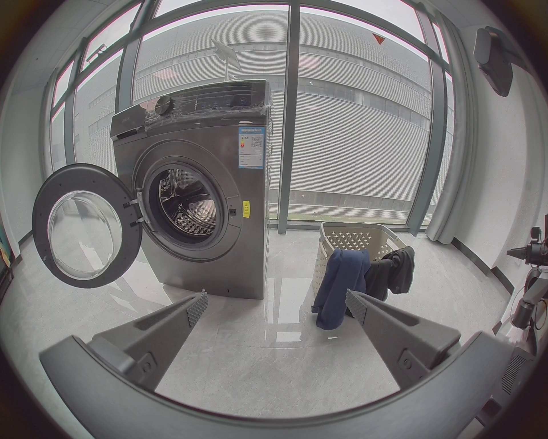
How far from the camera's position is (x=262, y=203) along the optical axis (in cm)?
43.7

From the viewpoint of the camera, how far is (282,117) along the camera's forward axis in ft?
3.022

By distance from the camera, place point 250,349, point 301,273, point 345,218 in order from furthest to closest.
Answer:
point 345,218 → point 301,273 → point 250,349

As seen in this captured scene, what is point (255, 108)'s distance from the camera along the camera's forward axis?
30.8 centimetres

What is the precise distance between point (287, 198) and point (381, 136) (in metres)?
0.997

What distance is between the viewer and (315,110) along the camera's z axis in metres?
0.944

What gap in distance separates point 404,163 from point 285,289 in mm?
1545

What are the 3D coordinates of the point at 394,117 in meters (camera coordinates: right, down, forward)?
(1.064, -0.892, 0.908)

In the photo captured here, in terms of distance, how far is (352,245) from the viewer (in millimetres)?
732

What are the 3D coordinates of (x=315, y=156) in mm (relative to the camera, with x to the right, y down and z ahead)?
(336, -498, 1109)

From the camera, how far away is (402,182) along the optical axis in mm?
1177

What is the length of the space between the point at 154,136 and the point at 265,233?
0.478 m

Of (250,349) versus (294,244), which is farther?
(294,244)

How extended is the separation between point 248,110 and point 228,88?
3.38 inches

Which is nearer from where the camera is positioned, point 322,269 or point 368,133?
point 322,269

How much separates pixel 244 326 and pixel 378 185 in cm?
150.4

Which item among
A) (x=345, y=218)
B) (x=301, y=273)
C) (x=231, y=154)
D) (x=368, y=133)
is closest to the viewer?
(x=231, y=154)

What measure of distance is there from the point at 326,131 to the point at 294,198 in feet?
2.002

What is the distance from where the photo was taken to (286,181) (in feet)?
3.417

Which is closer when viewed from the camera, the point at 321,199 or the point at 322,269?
the point at 322,269

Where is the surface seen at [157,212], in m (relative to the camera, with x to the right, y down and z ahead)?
(-0.467, -0.027, 0.505)

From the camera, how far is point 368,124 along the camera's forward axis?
96.4cm

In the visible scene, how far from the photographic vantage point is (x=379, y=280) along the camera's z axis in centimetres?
47.3
